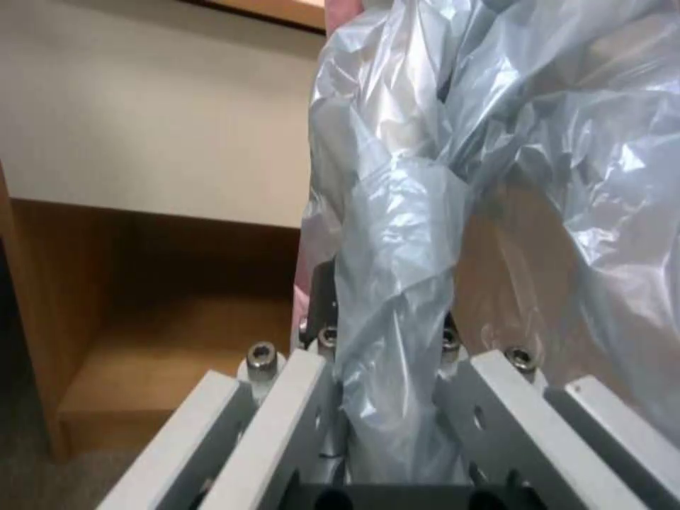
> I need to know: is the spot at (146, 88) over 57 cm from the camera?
No
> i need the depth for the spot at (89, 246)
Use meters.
Depth: 0.482 m.
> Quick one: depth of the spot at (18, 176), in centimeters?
About 30.4 cm from the camera.
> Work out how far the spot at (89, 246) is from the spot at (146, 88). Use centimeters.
roughly 28.8 cm
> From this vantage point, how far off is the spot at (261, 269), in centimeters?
71.9 cm from the camera.
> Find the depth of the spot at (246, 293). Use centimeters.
The camera is 65.8 cm from the spot at (246, 293).
